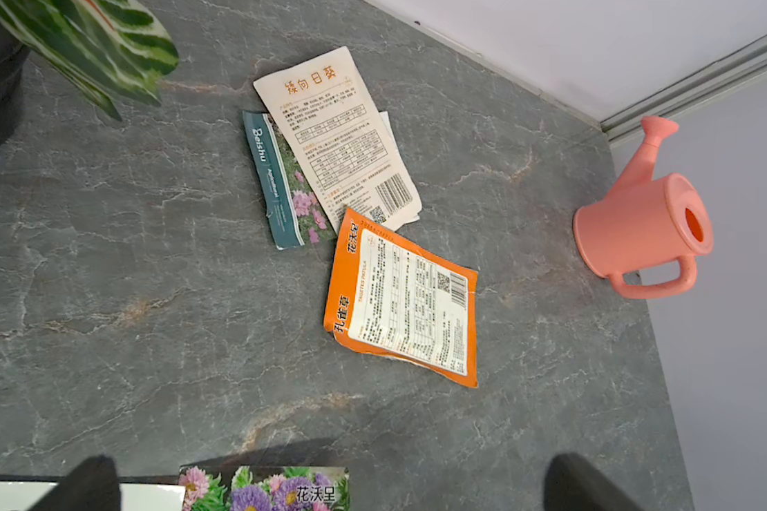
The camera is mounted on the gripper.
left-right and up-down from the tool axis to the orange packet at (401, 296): right 7.3 cm / down 16.3 cm
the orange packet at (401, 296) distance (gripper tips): 33.9 cm
